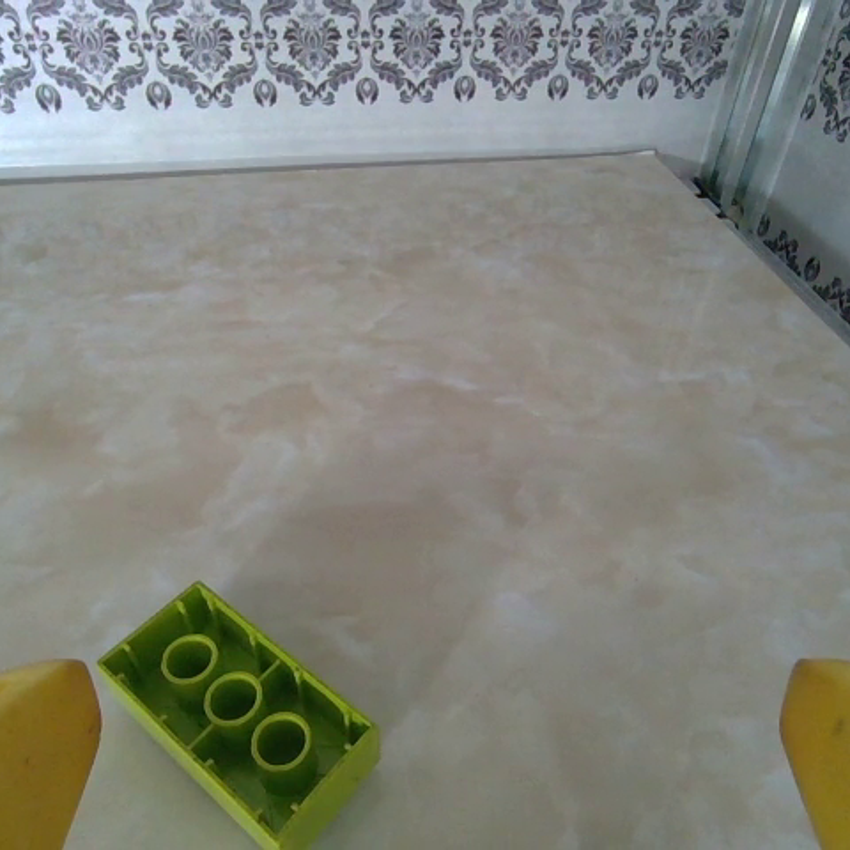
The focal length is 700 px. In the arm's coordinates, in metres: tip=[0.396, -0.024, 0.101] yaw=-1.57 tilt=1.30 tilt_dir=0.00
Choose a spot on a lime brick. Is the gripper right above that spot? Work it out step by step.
Lime brick: pixel (239, 709)
Where the gripper would land: below the image
Error right in the image ≈ -0.048 m
Error up in the image ≈ 0.036 m
Image right, in the arm's axes = (cos(yaw), sin(yaw)) = (cos(-1.57), sin(-1.57)) = (0.001, -1.000)
Image up, in the arm's axes = (-sin(yaw), cos(yaw)) = (1.000, 0.001)
Move = error right × image right + error up × image up = -0.048 × (0.001, -1.000) + 0.036 × (1.000, 0.001) = (0.036, 0.048) m
Goal = tip + move = (0.396, -0.024) + (0.036, 0.048) = (0.432, 0.024) m
Distance to move = √(0.036² + 0.048²) = 0.060 m
Lined up (within 0.02 m)? 0.060 ≥ 0.02, so no
